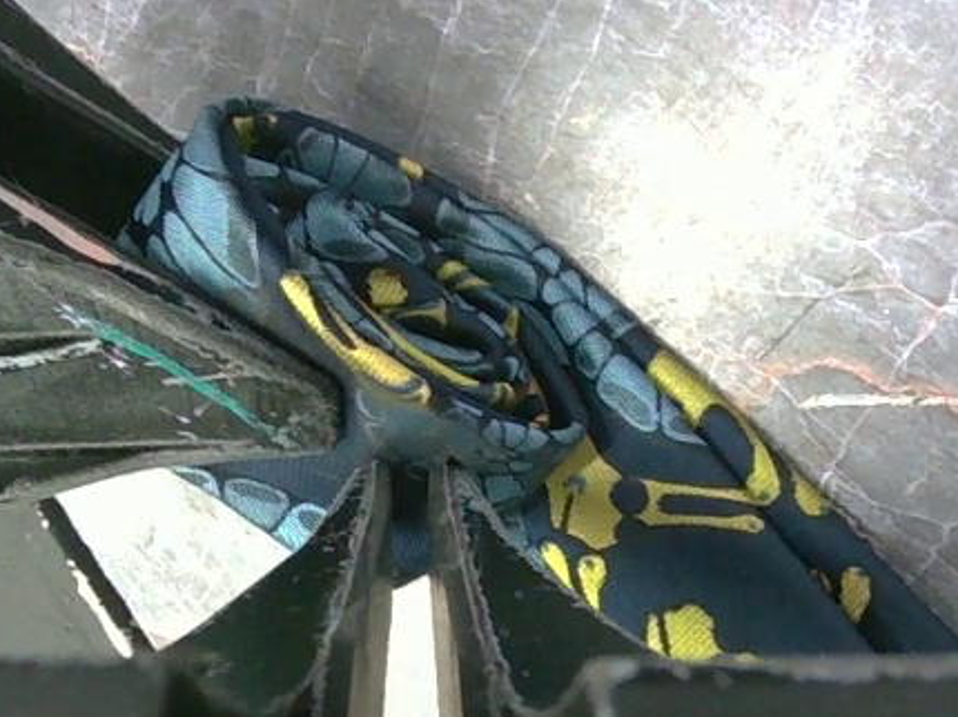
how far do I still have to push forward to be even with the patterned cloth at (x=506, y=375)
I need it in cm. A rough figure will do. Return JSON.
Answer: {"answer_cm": 1}
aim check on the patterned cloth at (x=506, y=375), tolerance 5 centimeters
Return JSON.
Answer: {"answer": true}
